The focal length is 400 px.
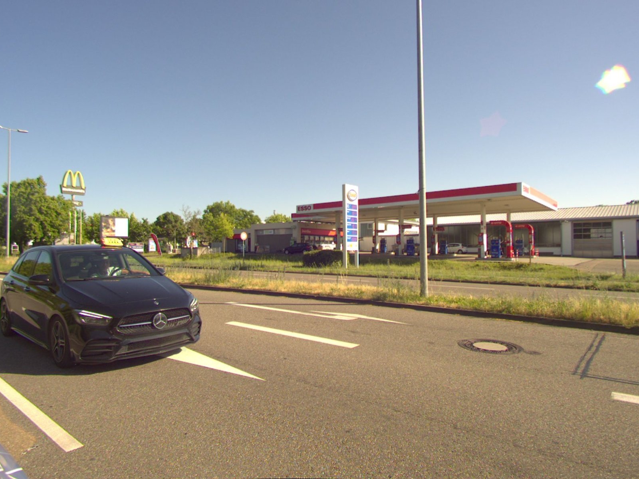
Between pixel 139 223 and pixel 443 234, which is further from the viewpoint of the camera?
pixel 139 223

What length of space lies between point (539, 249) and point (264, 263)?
117ft

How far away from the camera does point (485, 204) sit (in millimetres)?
36581

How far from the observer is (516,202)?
3688 centimetres

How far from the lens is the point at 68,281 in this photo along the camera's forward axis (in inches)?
248

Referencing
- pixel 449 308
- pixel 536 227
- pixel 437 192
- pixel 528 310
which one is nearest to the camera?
pixel 528 310

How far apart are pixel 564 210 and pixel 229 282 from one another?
56878mm

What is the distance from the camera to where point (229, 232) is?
39.9 m

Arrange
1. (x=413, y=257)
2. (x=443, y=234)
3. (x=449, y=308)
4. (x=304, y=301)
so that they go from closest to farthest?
(x=449, y=308) < (x=304, y=301) < (x=413, y=257) < (x=443, y=234)

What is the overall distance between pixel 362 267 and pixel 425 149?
21098 millimetres

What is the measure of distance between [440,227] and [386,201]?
23677 millimetres

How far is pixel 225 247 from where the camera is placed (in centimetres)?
7597

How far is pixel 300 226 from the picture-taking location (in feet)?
180

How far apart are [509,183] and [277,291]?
26.3m

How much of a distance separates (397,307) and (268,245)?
163ft

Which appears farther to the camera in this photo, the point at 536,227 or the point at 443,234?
the point at 443,234

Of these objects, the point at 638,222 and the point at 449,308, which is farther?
the point at 638,222

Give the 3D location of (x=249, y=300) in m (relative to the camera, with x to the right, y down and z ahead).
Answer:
(-1.90, 1.61, 10.67)

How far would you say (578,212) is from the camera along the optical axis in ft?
173

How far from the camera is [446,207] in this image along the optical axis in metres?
40.7

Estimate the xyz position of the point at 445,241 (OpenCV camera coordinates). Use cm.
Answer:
(1459, 22, 4737)

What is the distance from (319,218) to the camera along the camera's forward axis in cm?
5183

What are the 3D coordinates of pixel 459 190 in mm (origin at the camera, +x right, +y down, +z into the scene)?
(11702, -4001, 34279)
